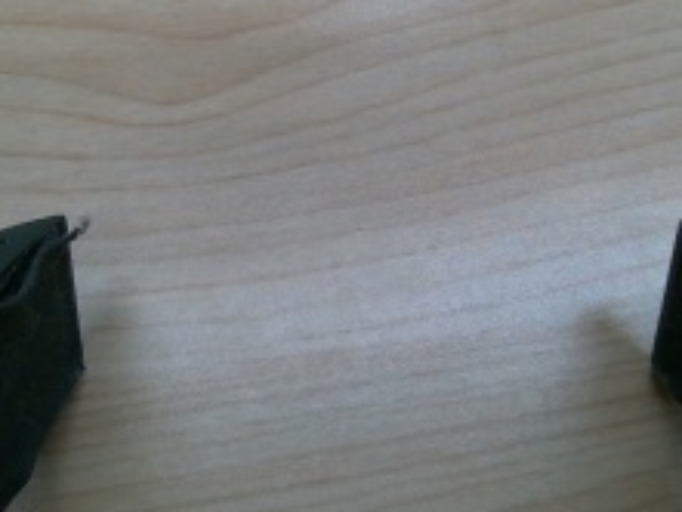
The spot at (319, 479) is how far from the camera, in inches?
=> 3.9 inches
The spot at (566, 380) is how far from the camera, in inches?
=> 4.2 inches
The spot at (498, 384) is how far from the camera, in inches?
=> 4.1 inches
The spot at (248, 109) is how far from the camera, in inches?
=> 4.8 inches
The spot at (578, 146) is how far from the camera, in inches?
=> 4.8 inches
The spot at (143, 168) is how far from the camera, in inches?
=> 4.6 inches
